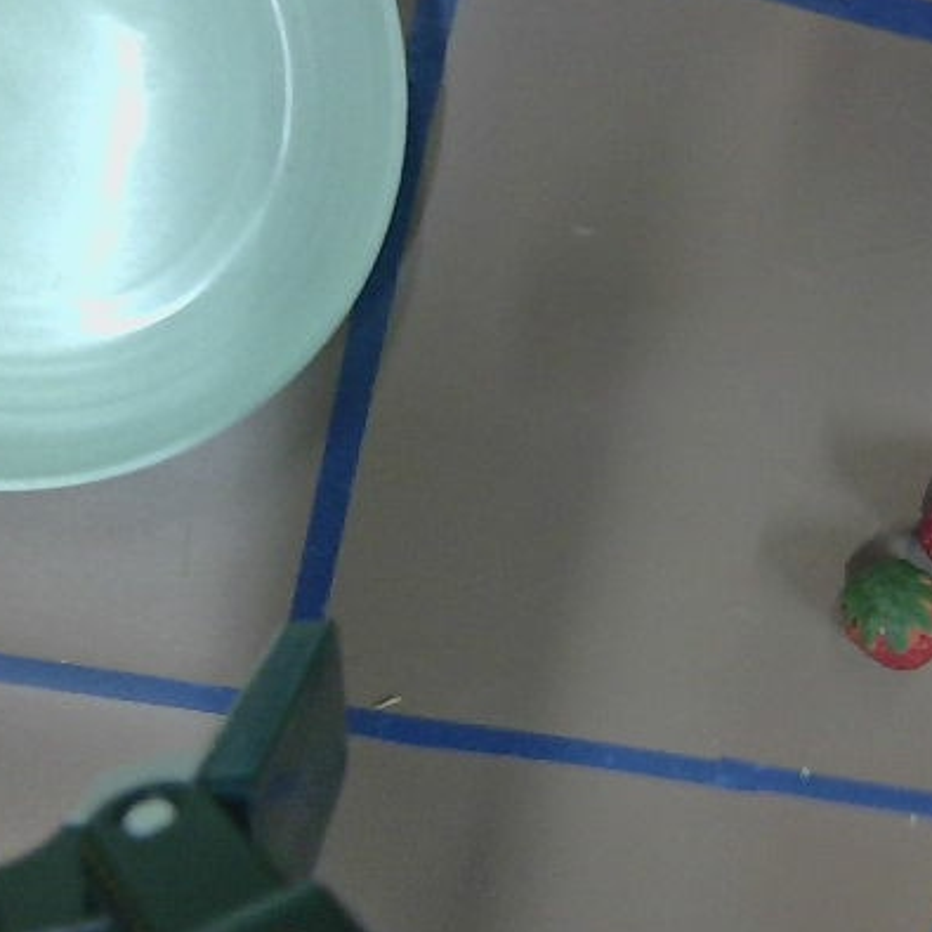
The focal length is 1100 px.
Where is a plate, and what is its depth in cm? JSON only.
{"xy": [112, 53], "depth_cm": 25.9}
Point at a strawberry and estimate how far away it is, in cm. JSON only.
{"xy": [897, 614], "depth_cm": 31.0}
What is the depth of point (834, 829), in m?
0.368
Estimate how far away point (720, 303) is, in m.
0.301
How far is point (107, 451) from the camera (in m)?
0.278
